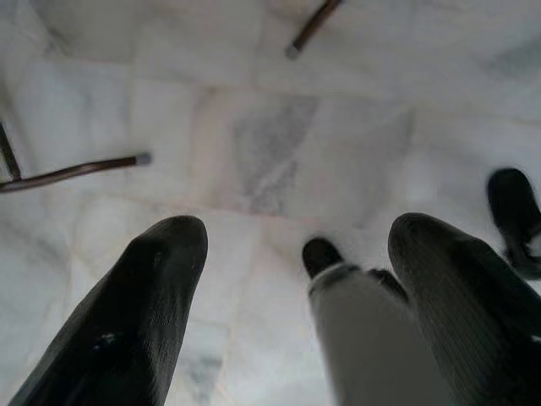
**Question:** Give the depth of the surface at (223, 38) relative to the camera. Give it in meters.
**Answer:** 0.733 m.

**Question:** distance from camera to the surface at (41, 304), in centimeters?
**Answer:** 76.8 cm.

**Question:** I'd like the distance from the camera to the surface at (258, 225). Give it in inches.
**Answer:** 26.3 in.

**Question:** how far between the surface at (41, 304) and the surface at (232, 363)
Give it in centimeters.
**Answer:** 46.0 cm.

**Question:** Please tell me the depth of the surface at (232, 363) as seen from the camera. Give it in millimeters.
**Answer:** 666 mm.

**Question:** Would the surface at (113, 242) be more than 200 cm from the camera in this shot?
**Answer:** No.

